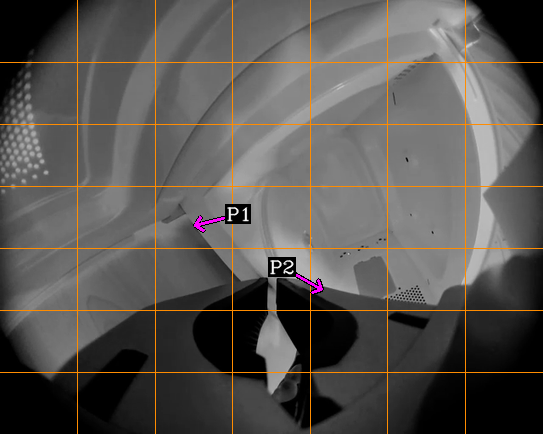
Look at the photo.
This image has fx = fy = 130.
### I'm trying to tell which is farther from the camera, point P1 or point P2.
point P1

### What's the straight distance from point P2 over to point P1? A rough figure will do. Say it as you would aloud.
eleven centimetres

